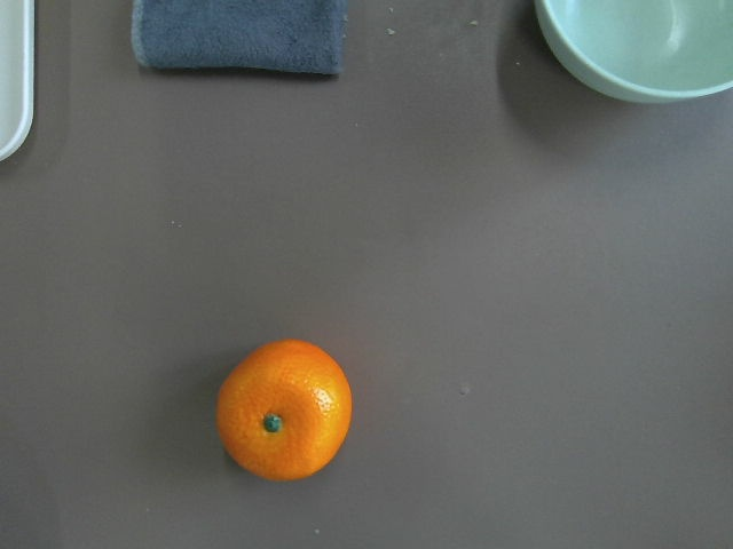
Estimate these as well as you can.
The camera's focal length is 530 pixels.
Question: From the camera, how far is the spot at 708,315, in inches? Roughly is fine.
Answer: ~12 in.

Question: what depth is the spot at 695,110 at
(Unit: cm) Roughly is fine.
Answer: ~31 cm.

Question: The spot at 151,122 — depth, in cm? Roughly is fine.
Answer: ~33 cm.

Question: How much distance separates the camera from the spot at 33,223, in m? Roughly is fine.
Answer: ~0.33 m.

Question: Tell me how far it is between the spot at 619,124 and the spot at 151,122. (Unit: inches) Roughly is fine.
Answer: ~11 in.

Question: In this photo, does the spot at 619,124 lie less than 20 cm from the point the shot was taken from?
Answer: No.

